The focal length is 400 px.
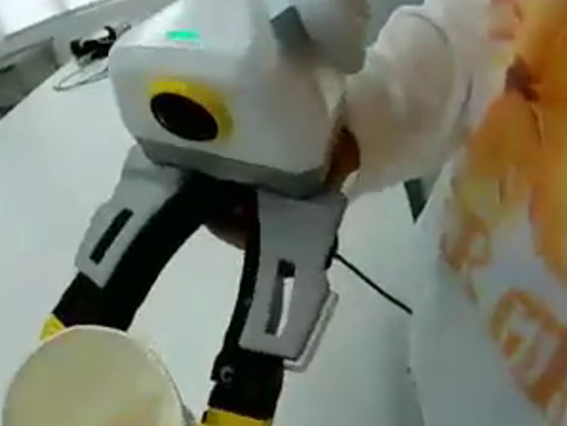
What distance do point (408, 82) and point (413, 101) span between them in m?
0.012

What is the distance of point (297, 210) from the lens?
0.489ft

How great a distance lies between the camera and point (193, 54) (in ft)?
0.340

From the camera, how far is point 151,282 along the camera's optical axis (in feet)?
0.546

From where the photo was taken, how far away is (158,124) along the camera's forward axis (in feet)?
0.407

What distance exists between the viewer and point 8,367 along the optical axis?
385 mm

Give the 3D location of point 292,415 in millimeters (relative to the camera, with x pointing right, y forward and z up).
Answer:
(15, 338, -184)

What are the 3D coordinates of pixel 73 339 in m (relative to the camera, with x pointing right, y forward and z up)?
(-0.072, 0.122, -0.044)

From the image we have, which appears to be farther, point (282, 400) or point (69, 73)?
point (69, 73)

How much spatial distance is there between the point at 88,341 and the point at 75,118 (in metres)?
1.003

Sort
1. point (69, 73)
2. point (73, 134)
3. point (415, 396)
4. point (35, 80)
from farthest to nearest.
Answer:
point (35, 80) > point (69, 73) > point (73, 134) > point (415, 396)

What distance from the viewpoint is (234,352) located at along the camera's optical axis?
133mm

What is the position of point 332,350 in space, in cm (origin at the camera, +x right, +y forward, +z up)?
(5.3, 38.9, -13.6)

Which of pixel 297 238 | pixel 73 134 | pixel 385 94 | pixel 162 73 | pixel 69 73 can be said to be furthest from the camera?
pixel 69 73

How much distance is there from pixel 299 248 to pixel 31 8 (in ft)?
9.230

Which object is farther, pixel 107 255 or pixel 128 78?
pixel 107 255

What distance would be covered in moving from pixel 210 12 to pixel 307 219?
0.258 ft

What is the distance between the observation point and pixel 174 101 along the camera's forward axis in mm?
114

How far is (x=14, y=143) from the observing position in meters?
0.919

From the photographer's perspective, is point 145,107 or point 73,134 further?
point 73,134

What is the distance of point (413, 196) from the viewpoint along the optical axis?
0.565 metres

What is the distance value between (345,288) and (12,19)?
2.814m

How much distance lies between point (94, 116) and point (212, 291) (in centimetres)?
71.0
